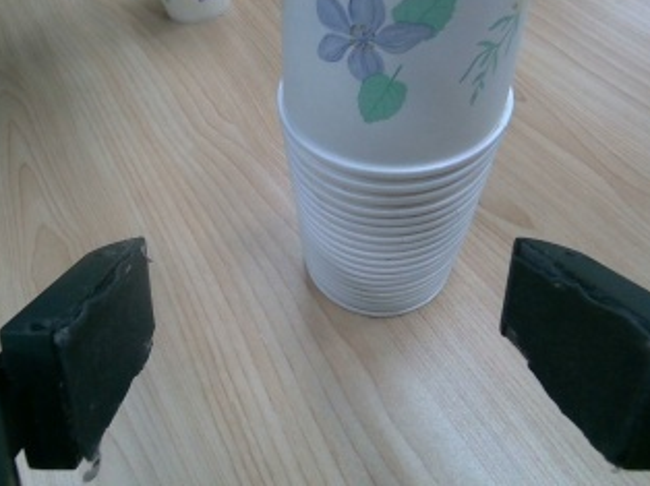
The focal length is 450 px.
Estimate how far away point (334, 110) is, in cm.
11.7
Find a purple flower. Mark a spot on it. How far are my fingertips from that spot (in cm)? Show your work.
Where the fingertips would meet: at (326, 263), depth: about 11.2 cm
Purple flower: at (357, 36), depth: about 10.2 cm
Ahead = object depth - fingertip depth = 10.2 - 11.2 = -1.0 cm
Right of the fingertips: about 0.6 cm
Down from the fingertips: about -5.2 cm
Straight-line distance = sqrt(ahead^2 + right^2 + down^2) = sqrt((-1.0)^2 + 0.6^2 + (-5.2)^2) = 5.3 cm
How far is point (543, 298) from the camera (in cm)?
7.9
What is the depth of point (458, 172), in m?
0.13
